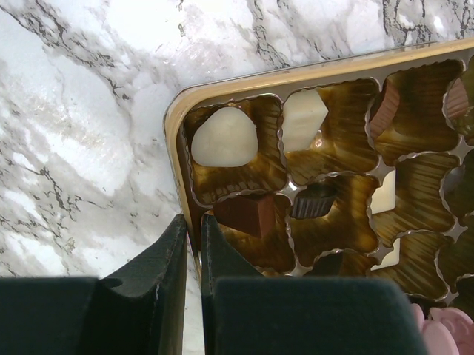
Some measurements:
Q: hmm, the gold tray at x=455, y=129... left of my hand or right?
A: Right.
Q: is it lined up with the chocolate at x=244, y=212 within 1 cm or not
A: No.
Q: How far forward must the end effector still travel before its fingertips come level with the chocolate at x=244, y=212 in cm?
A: 1.4 cm.
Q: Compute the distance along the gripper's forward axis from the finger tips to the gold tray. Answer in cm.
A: 4.5 cm.
